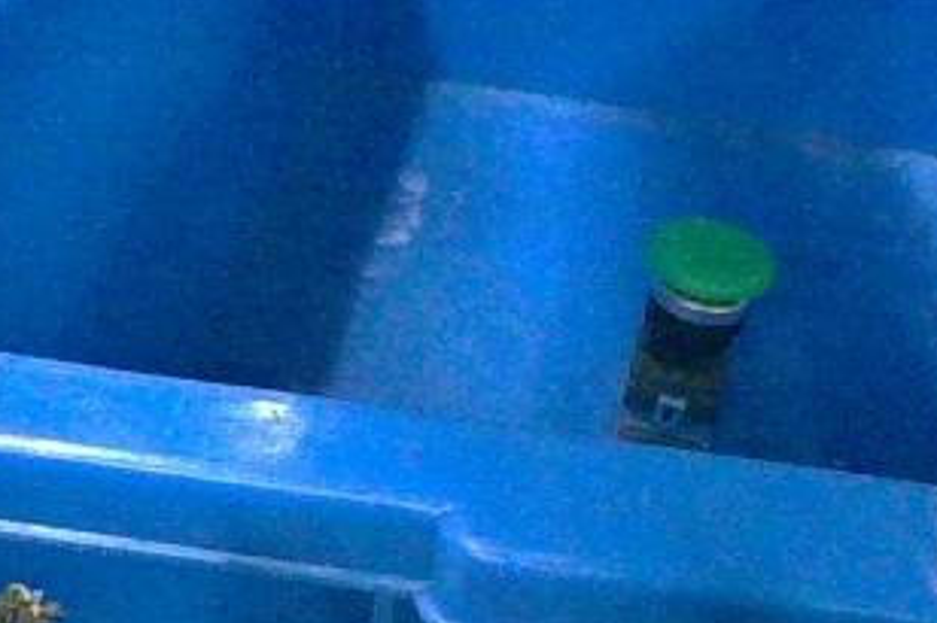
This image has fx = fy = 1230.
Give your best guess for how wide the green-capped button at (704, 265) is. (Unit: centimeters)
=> Somewhere near 3.8 cm.
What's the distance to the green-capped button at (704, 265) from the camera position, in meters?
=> The depth is 0.359 m.
